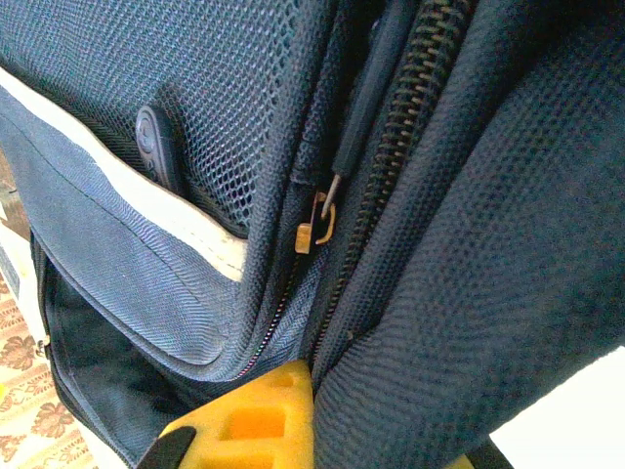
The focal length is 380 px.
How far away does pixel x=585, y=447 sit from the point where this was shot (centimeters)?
12.1 cm
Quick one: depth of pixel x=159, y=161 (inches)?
3.5 in
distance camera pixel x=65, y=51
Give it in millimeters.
109 mm
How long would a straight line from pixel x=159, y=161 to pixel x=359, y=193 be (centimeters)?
5.1 cm
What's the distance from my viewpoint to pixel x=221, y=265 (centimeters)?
8.6 cm
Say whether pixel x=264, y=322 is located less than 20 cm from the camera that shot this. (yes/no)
yes
